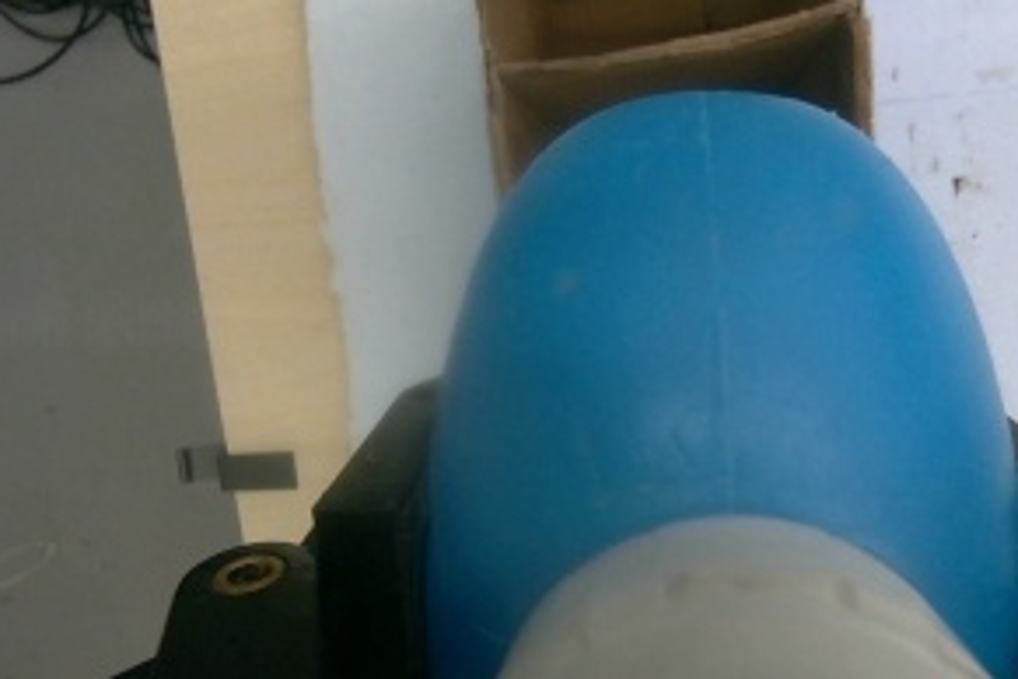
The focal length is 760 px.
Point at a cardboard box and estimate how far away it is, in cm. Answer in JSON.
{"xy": [610, 29], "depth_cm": 34.5}
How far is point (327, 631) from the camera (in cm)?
6.6
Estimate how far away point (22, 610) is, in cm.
115.8
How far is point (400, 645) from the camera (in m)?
0.075
